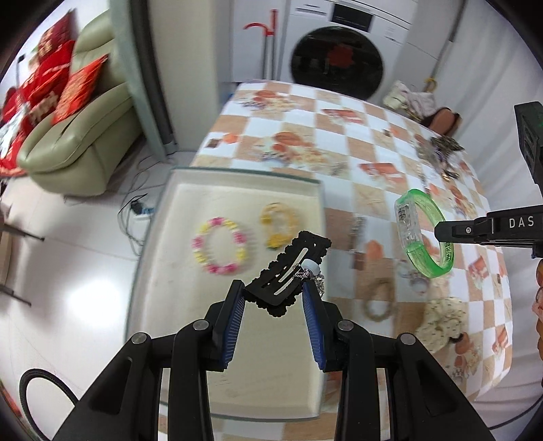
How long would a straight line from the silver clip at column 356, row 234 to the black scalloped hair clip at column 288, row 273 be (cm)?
19.4

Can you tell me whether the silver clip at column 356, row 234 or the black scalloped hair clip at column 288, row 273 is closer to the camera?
black scalloped hair clip

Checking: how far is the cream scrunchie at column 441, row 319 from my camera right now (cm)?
21.0

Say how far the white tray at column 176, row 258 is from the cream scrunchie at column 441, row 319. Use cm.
37.6

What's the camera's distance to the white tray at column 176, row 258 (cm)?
23.9

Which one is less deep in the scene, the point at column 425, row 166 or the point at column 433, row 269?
point at column 433, row 269

